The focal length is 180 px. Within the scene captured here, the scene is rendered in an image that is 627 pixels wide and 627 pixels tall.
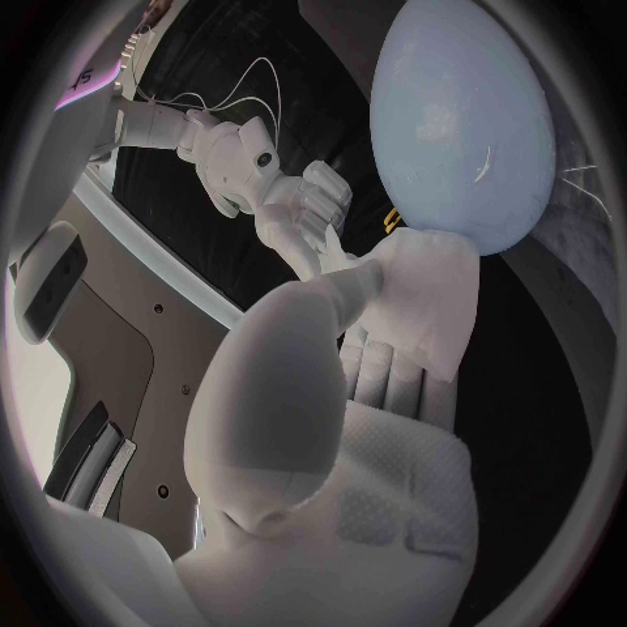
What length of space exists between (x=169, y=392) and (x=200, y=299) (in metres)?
0.69

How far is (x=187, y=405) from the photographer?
1.02 m

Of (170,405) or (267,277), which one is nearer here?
(170,405)

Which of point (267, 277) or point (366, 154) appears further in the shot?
point (267, 277)

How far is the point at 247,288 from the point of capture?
1.51m

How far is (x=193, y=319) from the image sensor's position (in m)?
1.28

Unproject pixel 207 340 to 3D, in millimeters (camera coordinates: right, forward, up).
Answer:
(-905, 1311, -171)

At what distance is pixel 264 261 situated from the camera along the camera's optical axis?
132.0cm

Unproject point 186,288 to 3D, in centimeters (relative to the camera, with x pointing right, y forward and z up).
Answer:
(-113.7, 130.7, 18.8)

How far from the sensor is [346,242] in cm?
106.2

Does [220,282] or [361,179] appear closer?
[361,179]

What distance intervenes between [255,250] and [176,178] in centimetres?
76.1

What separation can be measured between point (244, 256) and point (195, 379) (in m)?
0.86

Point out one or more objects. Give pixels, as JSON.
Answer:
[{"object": "white sheet face mask", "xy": [423, 306]}, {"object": "balloon", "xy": [464, 124]}]

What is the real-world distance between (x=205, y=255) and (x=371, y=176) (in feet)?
4.45

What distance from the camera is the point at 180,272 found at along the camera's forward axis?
1.31m

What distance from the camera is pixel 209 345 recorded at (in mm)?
1316

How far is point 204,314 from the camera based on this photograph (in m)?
1.37
